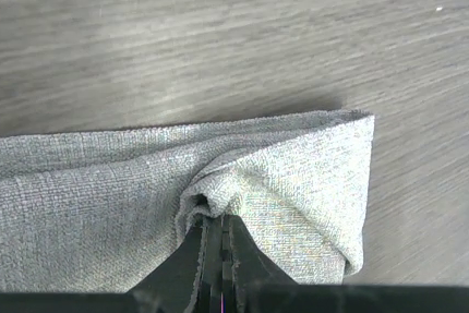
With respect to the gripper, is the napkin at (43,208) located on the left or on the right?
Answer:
Left.
